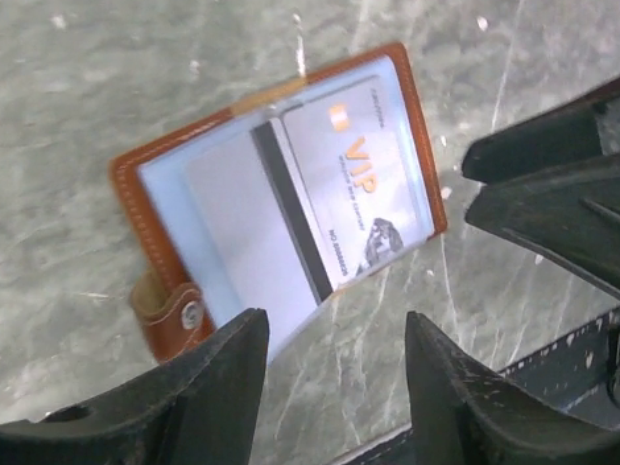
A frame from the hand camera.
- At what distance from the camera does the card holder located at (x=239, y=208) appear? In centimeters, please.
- Roughly 21.6 cm.
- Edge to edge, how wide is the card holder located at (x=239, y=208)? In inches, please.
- Roughly 3.9 in.
